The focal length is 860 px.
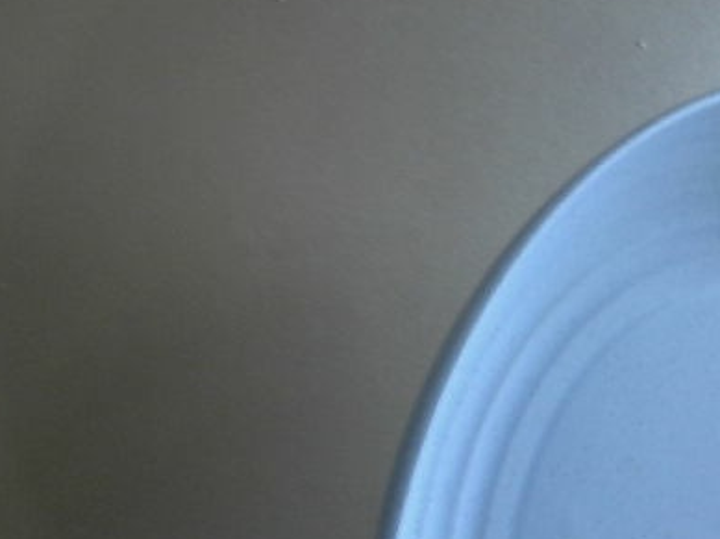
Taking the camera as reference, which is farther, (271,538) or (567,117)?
(567,117)

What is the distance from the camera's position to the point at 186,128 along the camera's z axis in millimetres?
238

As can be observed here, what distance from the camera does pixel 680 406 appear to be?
20.7 centimetres

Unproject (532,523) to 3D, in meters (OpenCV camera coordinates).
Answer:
(0.037, 0.054, 0.192)

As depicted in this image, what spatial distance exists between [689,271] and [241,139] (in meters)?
0.123

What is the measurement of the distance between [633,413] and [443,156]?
105 mm

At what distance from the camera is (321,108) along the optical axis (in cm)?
25.5

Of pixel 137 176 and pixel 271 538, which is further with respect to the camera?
pixel 271 538

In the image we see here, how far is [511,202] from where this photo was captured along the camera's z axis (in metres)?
0.285

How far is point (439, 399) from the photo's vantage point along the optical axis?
0.158 metres

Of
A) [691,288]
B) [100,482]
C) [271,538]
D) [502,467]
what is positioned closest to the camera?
[502,467]

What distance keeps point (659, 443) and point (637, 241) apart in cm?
4.8

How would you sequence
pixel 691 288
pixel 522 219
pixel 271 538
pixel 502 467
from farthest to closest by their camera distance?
pixel 522 219 → pixel 271 538 → pixel 691 288 → pixel 502 467

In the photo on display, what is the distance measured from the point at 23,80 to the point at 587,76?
18.4 cm

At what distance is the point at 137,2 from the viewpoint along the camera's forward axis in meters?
0.231

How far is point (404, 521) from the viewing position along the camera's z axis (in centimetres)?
15.6

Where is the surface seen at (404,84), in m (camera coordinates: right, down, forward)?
(0.014, -0.058, 0.267)

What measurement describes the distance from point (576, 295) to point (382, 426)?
0.099 meters

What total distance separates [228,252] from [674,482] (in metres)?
0.128

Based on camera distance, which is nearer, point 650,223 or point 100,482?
point 650,223

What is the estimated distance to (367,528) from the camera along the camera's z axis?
0.267 meters

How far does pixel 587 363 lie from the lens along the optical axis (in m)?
0.195

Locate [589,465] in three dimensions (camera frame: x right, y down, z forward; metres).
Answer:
(0.051, 0.043, 0.197)
